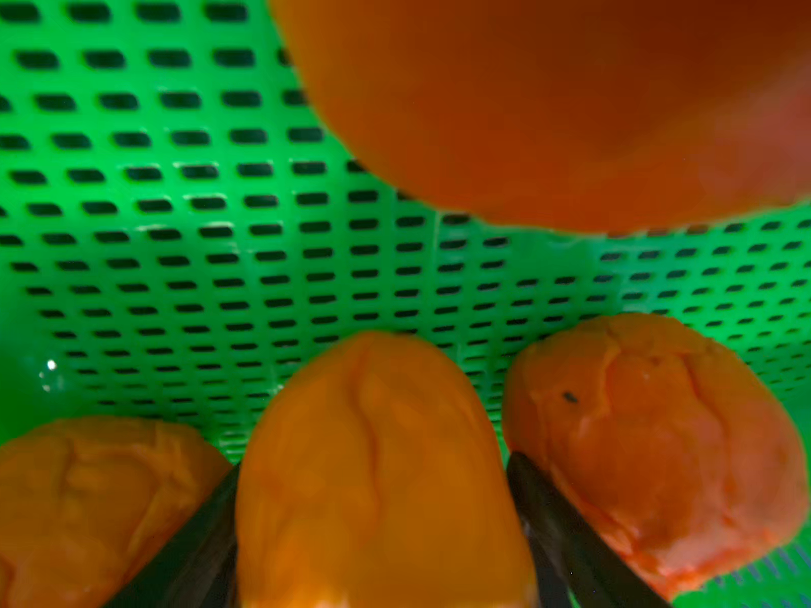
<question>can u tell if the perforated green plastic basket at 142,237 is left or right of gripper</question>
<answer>left</answer>
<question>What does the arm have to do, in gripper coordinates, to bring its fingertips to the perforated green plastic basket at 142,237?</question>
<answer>5.8 cm to the left, 6.1 cm up, 1.7 cm forward</answer>
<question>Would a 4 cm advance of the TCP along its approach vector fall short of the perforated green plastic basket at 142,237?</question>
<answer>no</answer>
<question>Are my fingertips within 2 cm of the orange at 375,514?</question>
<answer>no</answer>
